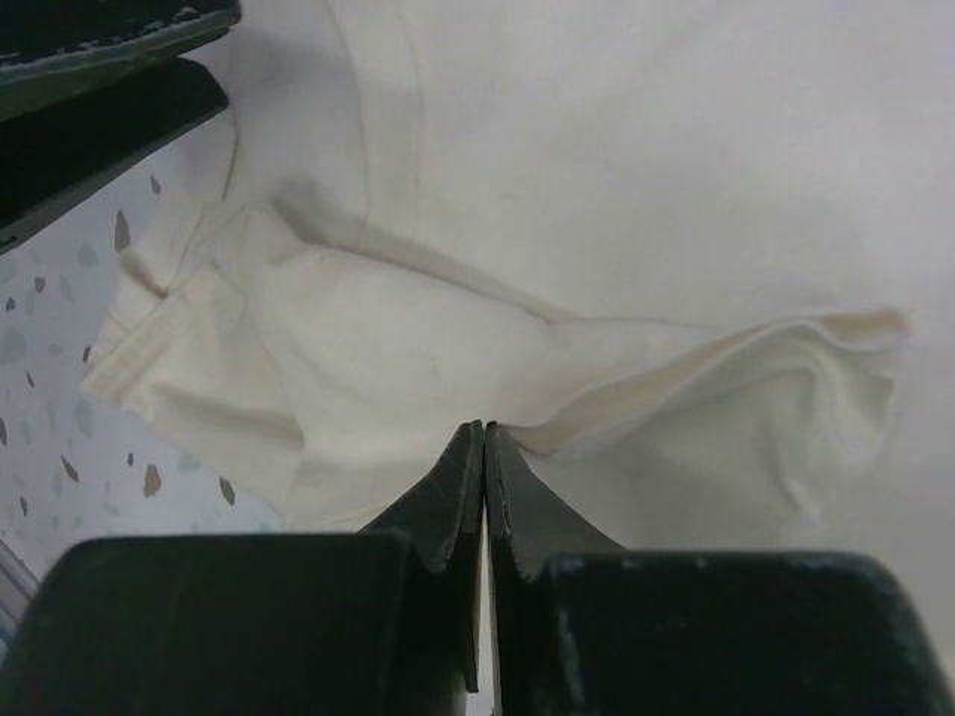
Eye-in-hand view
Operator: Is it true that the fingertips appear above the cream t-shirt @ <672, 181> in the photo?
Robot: No.
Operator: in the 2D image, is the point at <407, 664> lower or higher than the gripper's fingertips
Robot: In the 2D image, the point at <407, 664> appears lower than the gripper's fingertips.
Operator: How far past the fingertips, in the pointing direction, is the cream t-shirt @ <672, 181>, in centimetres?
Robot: 5.5 cm along the approach axis.
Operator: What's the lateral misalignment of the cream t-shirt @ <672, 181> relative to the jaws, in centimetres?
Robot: Estimate: 5.0 cm right.
